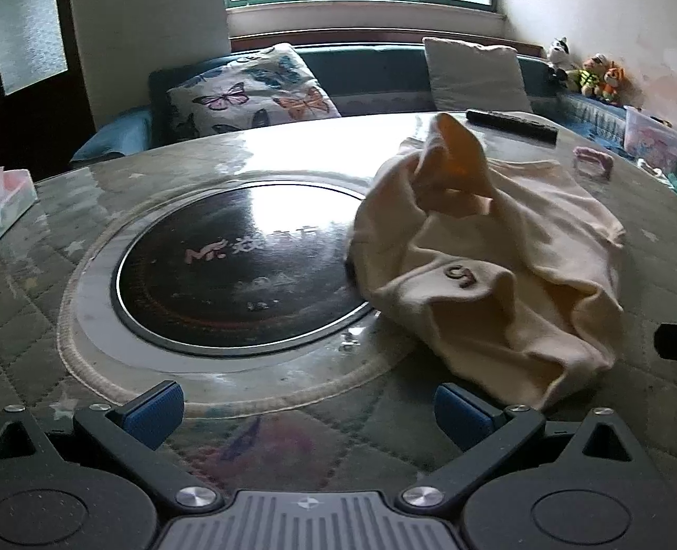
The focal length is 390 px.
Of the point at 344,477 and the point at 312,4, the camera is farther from the point at 312,4.
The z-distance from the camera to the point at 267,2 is 83.2 in.
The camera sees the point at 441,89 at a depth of 71.3 in.
